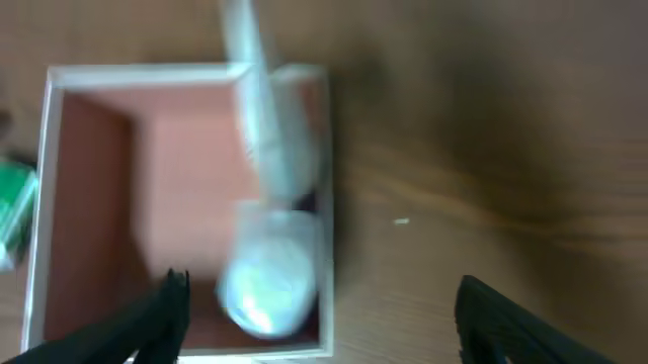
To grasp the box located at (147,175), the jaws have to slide left.
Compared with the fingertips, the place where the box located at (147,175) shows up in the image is higher.
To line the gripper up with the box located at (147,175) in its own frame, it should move 16.9 cm to the left and 5.5 cm down.
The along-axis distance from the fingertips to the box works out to 21.6 cm.
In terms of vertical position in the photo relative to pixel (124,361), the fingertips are further up.
